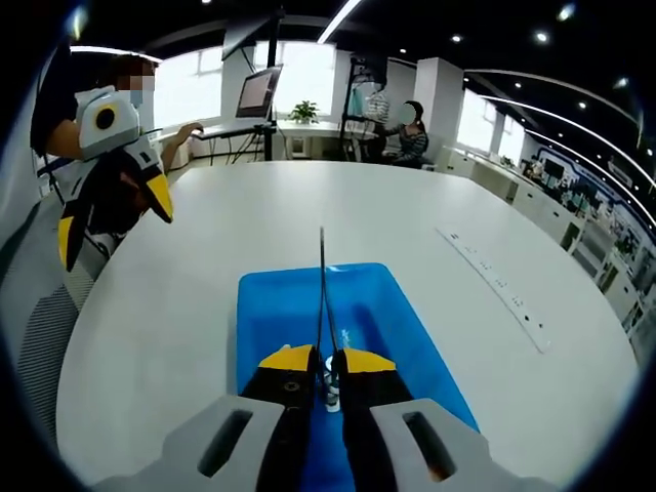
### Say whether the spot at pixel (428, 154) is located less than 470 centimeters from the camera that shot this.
yes

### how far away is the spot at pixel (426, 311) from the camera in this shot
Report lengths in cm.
about 20.9 centimeters

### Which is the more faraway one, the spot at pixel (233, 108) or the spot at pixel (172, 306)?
the spot at pixel (233, 108)

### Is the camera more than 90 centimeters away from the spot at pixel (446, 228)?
no

